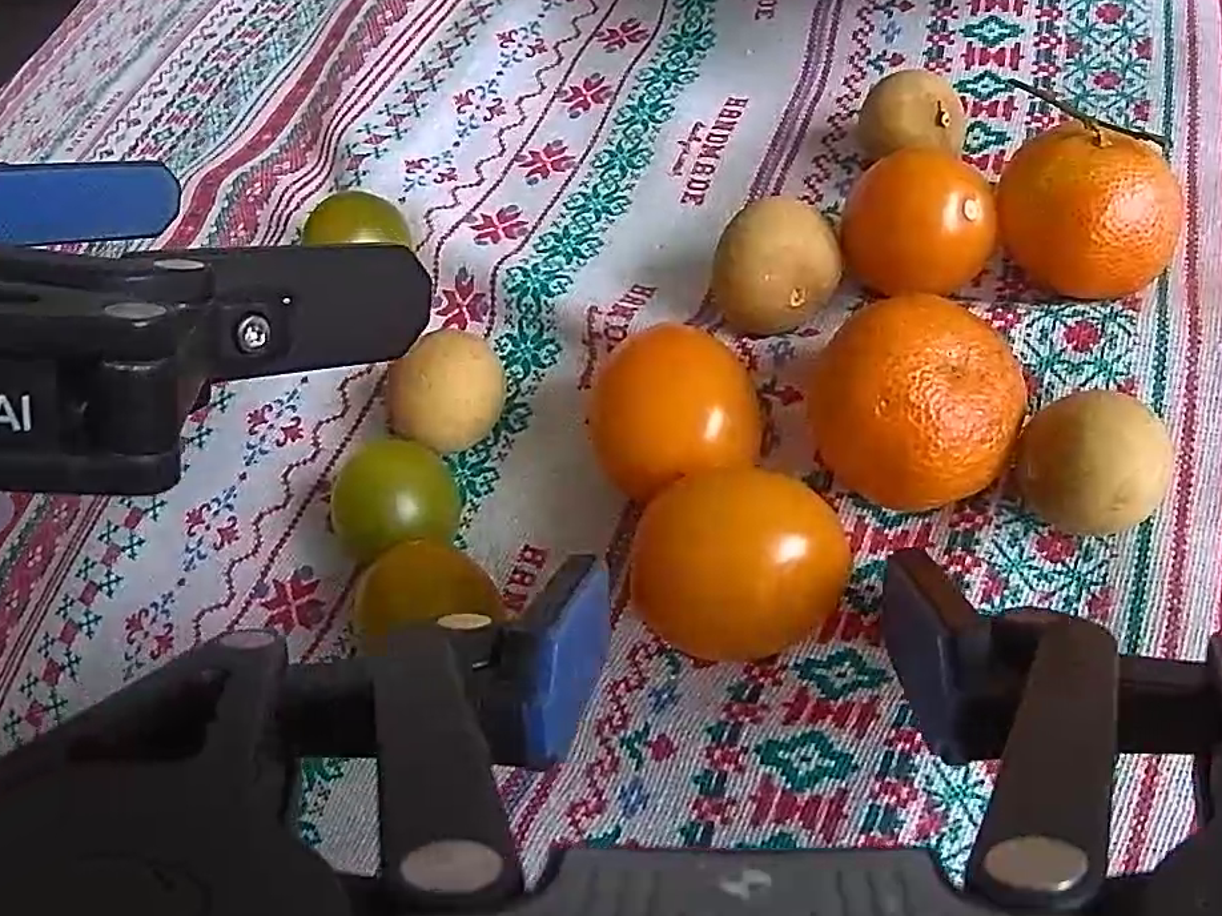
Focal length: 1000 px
(1) Suppose the small orange fruit @ x=916, y=394 leans over sideways onto the speckled yellow fruit @ x=450, y=382. Which side of the small orange fruit @ x=916, y=394 should be propped, left or right, camera's view?
Solution: Left
(2) Swinging the camera to the right, is the small orange fruit @ x=916, y=394 lost from view earlier or later than the middle of the current shot?
Solution: Later
